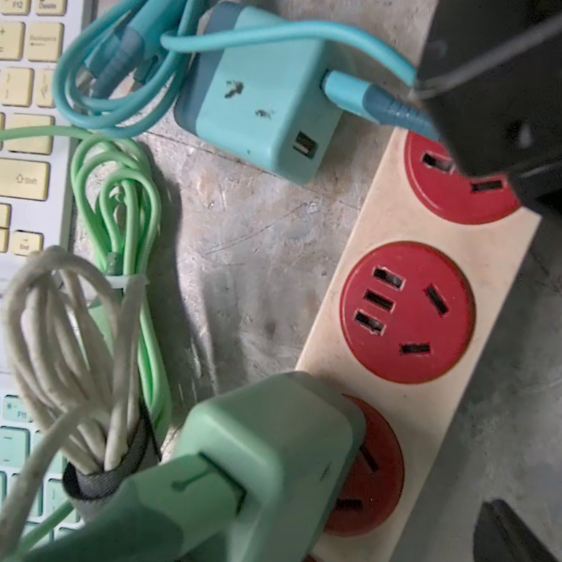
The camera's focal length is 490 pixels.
Prompt: If a box is put right beside the beige power strip located at (488, 249) on its left-hand side in the picture, is it horizontally closer to the teal charger block located at (253, 105) than the beige power strip located at (488, 249) is?
Response: Yes.

Prompt: If a gripper meant to grasp the leftmost of the beige power strip located at (488, 249) or the teal charger block located at (253, 105) in the image slipped onto the other one, which did it end up grasping?
Response: The beige power strip.

Prompt: If the gripper ignored the item closer to the image's bottom edge, which of the beige power strip located at (488, 249) or the teal charger block located at (253, 105) would it pick?
Response: The teal charger block.

